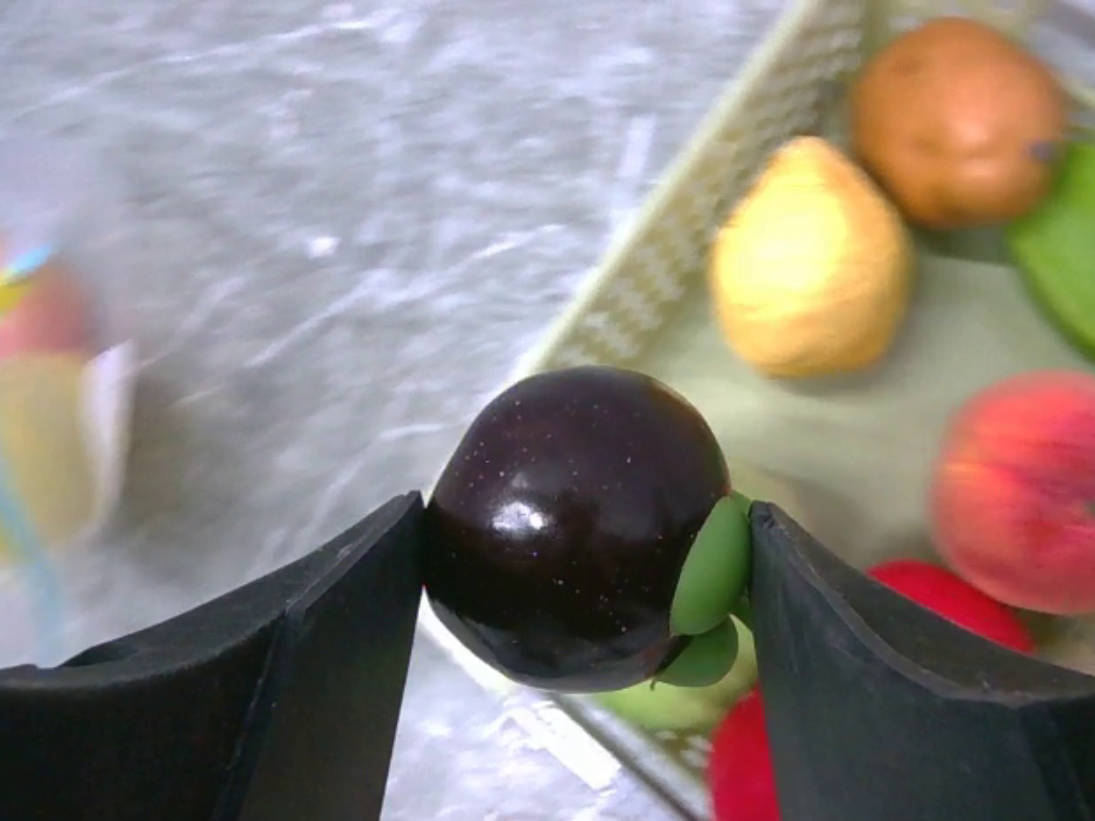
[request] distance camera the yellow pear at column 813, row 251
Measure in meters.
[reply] The yellow pear at column 813, row 251 sits about 0.255 m away.
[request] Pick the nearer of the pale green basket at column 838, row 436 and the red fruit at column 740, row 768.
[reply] The red fruit.
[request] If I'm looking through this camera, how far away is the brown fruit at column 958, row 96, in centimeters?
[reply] The brown fruit at column 958, row 96 sits about 24.7 cm away.
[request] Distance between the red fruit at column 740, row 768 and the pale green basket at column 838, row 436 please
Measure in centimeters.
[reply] 14.6 cm
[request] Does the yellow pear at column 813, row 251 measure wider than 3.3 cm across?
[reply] Yes
